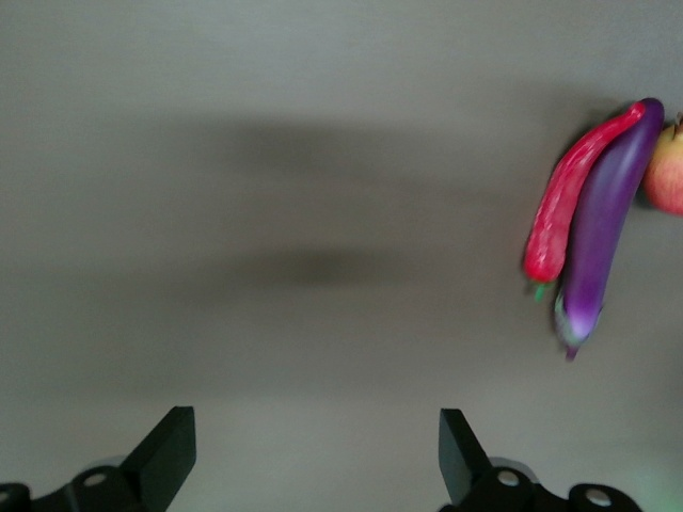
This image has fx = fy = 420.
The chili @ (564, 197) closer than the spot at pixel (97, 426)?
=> yep
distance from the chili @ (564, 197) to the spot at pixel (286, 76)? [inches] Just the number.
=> 9.7
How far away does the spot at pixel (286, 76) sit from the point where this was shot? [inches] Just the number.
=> 11.6
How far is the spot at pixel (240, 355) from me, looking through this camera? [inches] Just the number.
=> 15.3
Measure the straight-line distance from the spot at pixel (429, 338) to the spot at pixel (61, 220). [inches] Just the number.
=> 13.2
